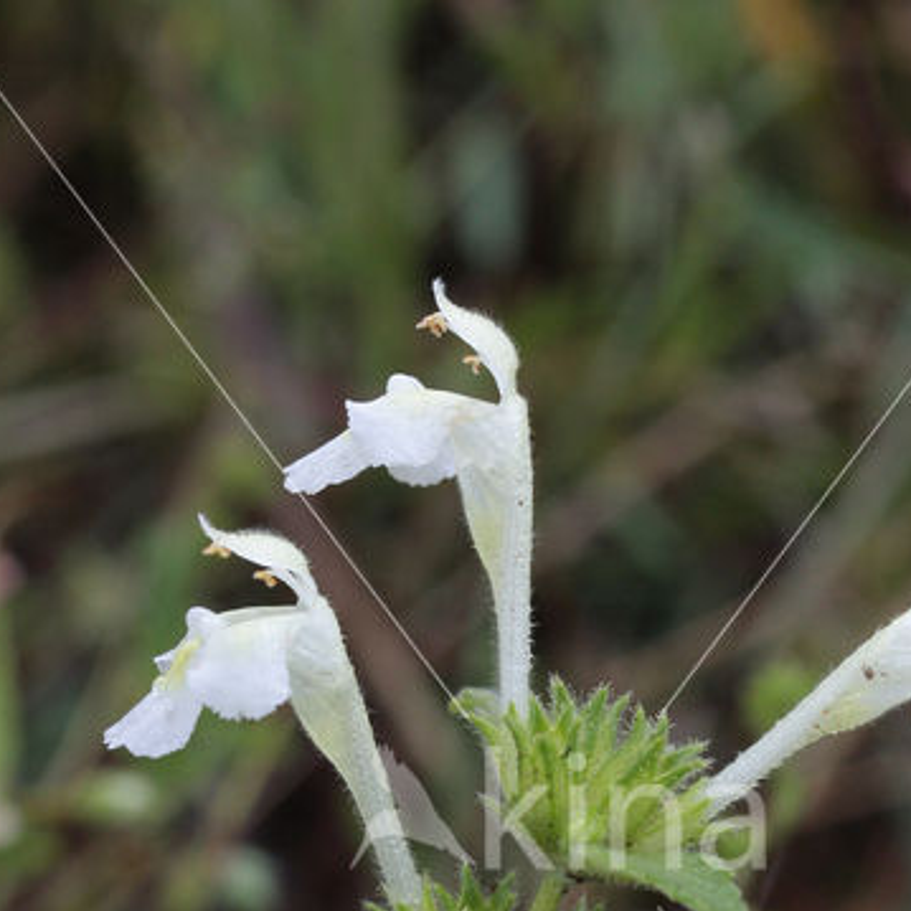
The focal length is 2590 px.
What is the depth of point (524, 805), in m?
0.16
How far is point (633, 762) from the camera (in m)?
0.16
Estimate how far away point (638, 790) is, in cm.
15.8
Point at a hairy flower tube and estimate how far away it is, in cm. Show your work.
Position in the image: (463, 458)
Opposite edges: (437, 280), (524, 706)
Size in the image = sqrt((524 - 437)^2 + (706 - 280)^2) = 435 px
True size: about 2.8 cm
Distance = focal length * true size / size in the image = 2590 * 2.8 / 435 = 16.7 cm
